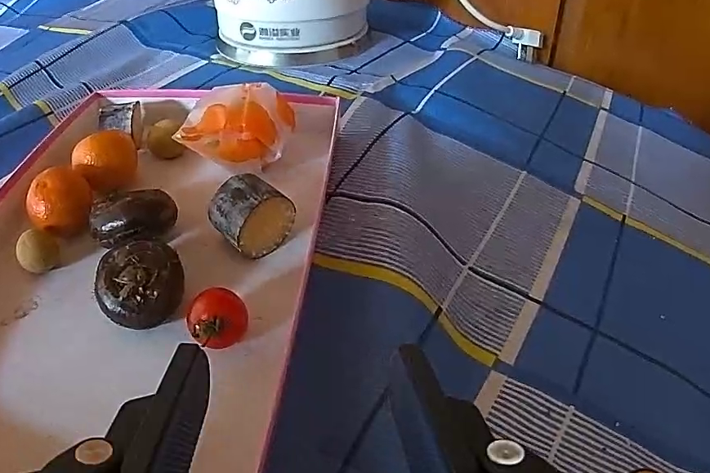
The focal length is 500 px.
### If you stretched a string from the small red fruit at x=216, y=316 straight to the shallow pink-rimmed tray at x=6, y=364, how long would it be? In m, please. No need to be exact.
That's roughly 0.11 m.

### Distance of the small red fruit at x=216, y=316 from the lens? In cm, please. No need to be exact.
Somewhere near 20 cm.

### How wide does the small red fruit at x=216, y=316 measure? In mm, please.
Approximately 26 mm.

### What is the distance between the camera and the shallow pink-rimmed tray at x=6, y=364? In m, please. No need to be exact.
I'd estimate 0.20 m.

